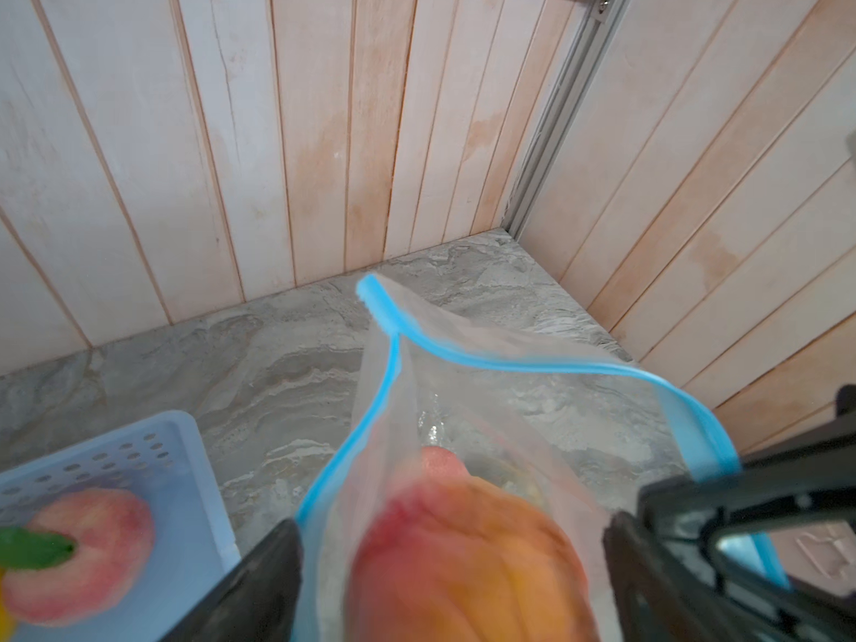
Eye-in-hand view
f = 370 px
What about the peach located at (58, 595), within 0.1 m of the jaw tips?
nope
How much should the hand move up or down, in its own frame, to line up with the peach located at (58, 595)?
down 0.147 m
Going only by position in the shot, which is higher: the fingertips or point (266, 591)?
the fingertips
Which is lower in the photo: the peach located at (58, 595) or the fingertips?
the peach located at (58, 595)
